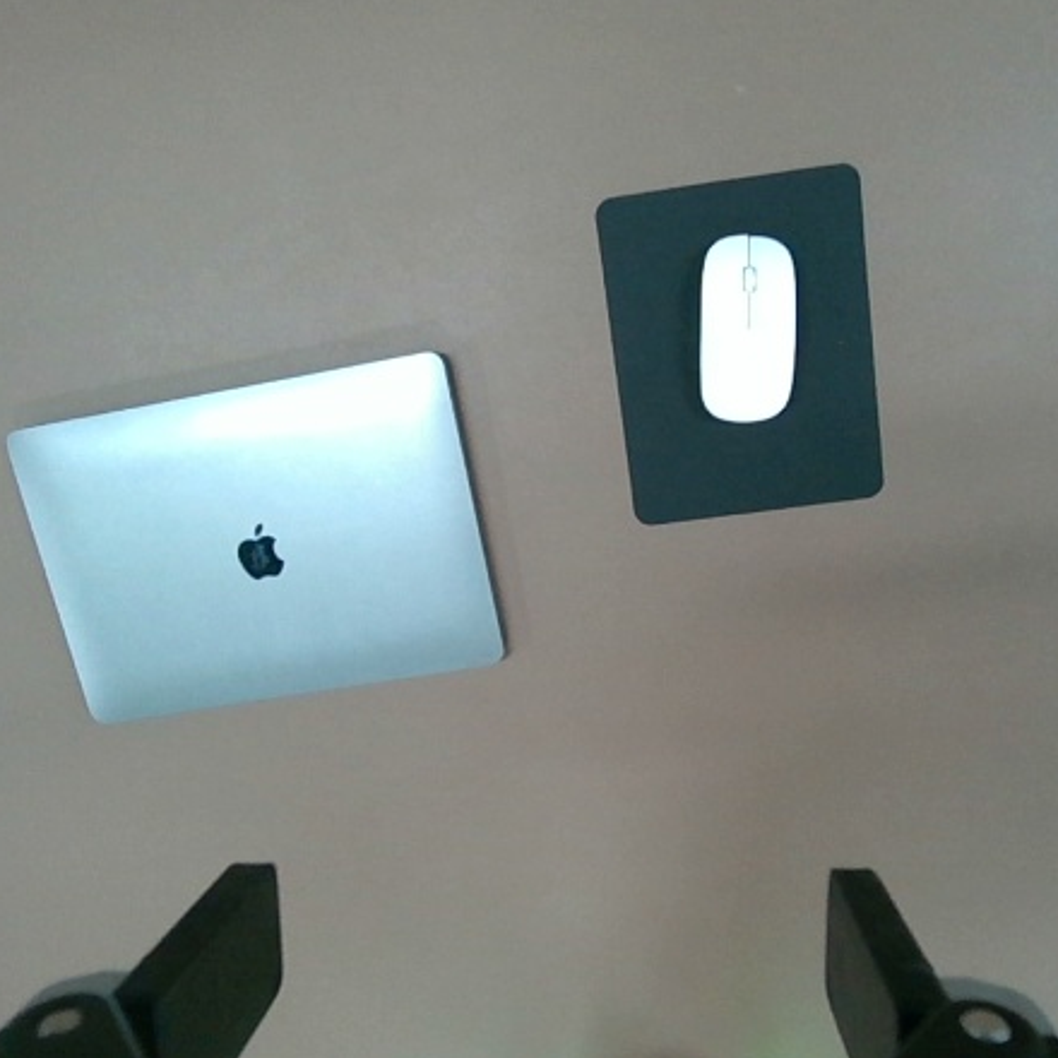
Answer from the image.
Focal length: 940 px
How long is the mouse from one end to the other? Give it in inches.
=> 4 inches
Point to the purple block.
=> The camera can't see the purple block from here.
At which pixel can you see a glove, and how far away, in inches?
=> I can't see the glove here.
